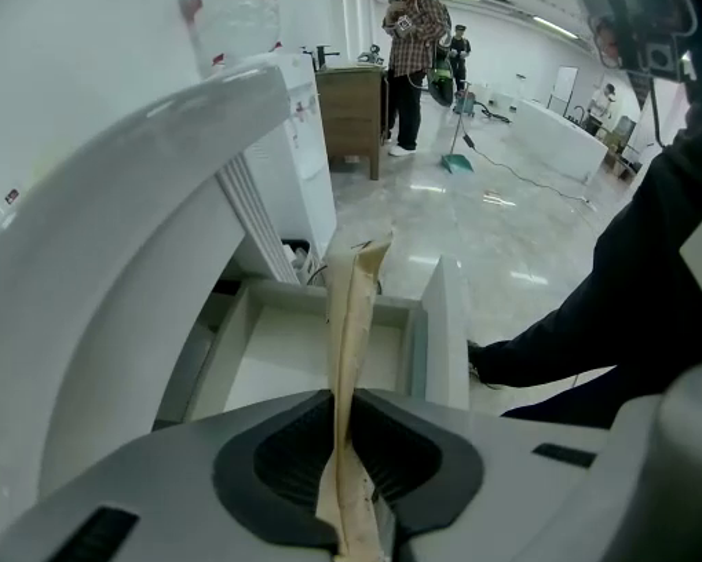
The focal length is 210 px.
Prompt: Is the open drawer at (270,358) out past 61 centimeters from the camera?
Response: No

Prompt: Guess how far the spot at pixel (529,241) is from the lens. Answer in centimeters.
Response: 111.7 centimeters

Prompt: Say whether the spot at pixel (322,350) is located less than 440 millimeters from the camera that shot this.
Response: Yes

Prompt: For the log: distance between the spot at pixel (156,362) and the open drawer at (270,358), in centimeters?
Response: 16.3 centimeters

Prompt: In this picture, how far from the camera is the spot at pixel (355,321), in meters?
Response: 0.111 meters

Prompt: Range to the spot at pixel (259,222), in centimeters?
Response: 23.0 centimeters

